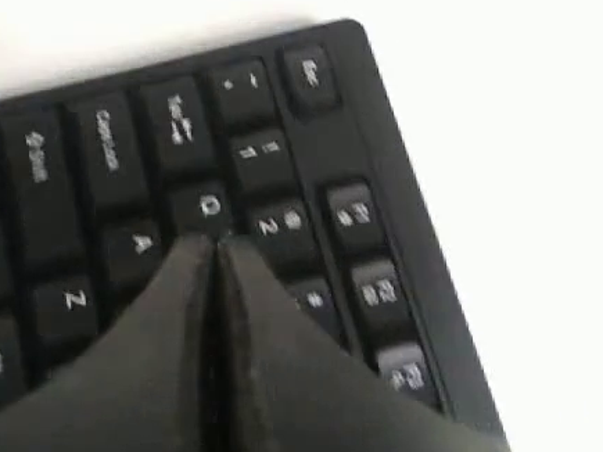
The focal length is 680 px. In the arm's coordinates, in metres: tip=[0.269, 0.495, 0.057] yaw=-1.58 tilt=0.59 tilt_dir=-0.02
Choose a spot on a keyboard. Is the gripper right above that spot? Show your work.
Keyboard: pixel (32, 211)
Going straight down, the gripper lands at: (203, 311)
Offset right in the image ≈ -0.044 m
Offset up in the image ≈ 0.025 m
Image right, in the arm's axes = (cos(yaw), sin(yaw)) = (cos(-1.58), sin(-1.58)) = (-0.009, -1.000)
Image up, in the arm's axes = (-sin(yaw), cos(yaw)) = (1.000, -0.009)
Move = offset right × image right + offset up × image up = -0.044 × (-0.009, -1.000) + 0.025 × (1.000, -0.009) = (0.025, 0.044) m
Target = tip + move = (0.269, 0.495) + (0.025, 0.044) = (0.294, 0.539) m
Distance to move = √(0.025² + 0.044²) = 0.051 m
Lined up (within 0.02 m)? 0.051 ≥ 0.02, so no
